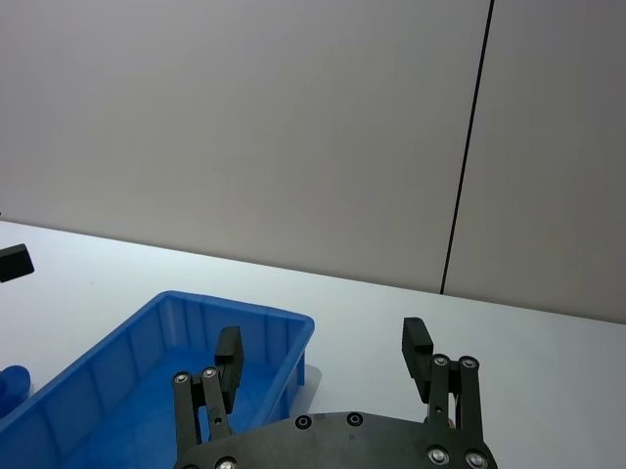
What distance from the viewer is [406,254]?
0.566m

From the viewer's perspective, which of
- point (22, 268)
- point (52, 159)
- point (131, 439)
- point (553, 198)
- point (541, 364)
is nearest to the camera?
point (22, 268)

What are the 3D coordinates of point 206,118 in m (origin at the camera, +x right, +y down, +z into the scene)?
(-0.156, -0.173, 0.572)

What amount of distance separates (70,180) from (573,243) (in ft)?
2.628

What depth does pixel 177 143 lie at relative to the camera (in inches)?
23.60

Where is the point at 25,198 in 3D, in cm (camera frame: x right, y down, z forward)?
(-55.3, -7.0, 73.9)

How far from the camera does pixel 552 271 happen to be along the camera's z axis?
51.0 centimetres

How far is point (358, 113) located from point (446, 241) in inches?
8.48

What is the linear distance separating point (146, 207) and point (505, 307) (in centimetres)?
58.9

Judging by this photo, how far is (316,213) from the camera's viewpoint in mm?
583

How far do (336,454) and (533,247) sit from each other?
1.652 feet

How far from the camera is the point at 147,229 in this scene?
68.3 centimetres

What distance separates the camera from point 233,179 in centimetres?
59.8

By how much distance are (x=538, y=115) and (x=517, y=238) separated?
0.158 m

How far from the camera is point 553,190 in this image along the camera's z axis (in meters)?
0.473

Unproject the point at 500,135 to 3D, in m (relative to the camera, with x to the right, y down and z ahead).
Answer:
(0.232, -0.123, 0.470)

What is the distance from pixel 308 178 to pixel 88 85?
381mm

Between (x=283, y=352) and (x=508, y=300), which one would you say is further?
(x=508, y=300)

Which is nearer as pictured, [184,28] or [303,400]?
[303,400]

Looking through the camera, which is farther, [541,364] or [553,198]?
[553,198]

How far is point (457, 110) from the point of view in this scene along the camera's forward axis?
0.475 m

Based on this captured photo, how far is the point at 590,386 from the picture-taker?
407mm

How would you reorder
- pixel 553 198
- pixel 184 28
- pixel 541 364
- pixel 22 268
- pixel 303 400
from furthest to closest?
pixel 184 28 > pixel 553 198 > pixel 541 364 > pixel 303 400 > pixel 22 268
